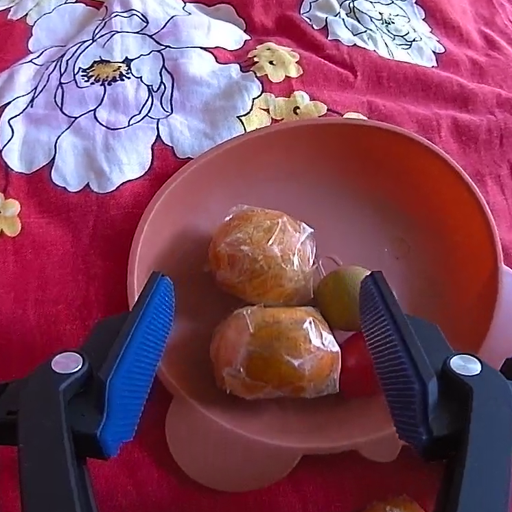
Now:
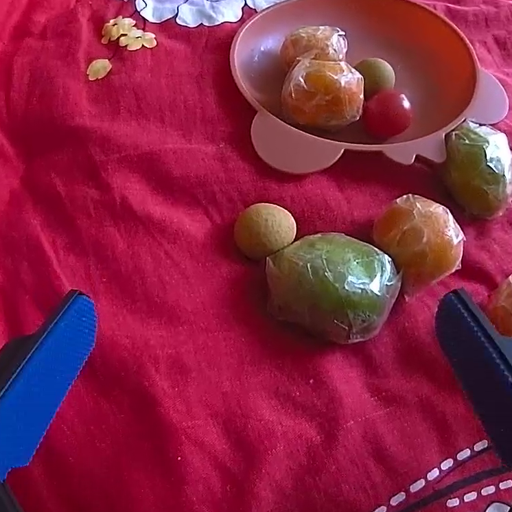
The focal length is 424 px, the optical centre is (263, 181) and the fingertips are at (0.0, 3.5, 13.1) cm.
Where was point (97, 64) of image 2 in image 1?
out of view
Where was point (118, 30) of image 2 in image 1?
out of view
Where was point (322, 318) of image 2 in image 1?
out of view
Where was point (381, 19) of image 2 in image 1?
[365, 165]
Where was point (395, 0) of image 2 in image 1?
[387, 132]
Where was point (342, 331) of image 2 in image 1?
out of view
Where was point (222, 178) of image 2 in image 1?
[130, 497]
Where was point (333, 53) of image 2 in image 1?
[293, 279]
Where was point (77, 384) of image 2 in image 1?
out of view
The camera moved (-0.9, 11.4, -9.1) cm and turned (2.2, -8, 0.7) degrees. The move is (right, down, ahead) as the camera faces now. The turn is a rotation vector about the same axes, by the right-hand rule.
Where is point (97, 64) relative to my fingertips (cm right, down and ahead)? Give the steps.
In image 1: out of view, so can't triangulate
Estimated depth ≈ 24.6 cm
Right of the camera ≈ -10.5 cm
Down from the camera ≈ -7.3 cm
From the fingertips = (right, down, depth) − fingertips = (-10.5, -7.3, 24.6) − (0.0, 3.5, 13.1) = (-10.5, -10.8, 11.5) cm
Is that point where the fingertips would close? no
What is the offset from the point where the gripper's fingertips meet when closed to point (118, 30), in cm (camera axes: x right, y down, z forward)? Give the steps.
In image 1: out of view, so can't triangulate
Estimated depth ≈ 26.2 cm
Right of the camera ≈ -9.8 cm
Down from the camera ≈ -10.2 cm
From the fingertips = (right, down, depth) − fingertips = (-9.8, -10.2, 26.2) − (0.0, 3.5, 13.1) = (-9.8, -13.7, 13.1) cm
Is that point where the fingertips would close? no
